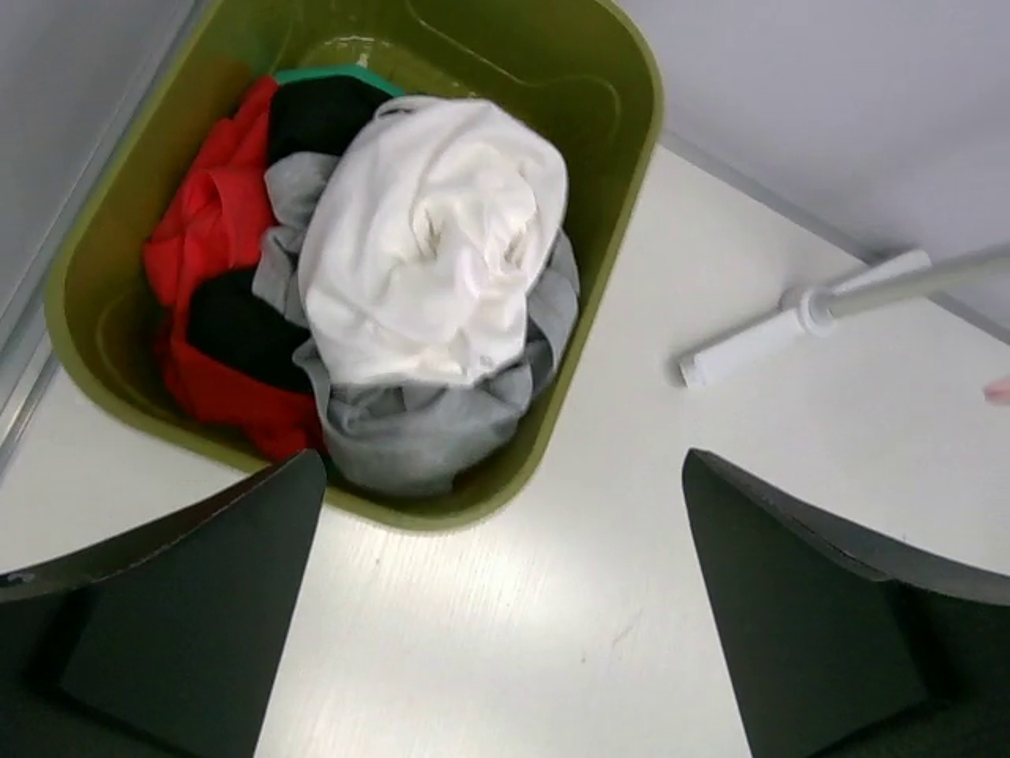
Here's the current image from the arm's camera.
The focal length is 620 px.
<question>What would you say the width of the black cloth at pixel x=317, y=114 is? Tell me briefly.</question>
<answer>Roughly 6.3 cm.</answer>
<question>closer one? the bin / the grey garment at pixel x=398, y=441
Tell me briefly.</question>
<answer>The grey garment is closer.</answer>
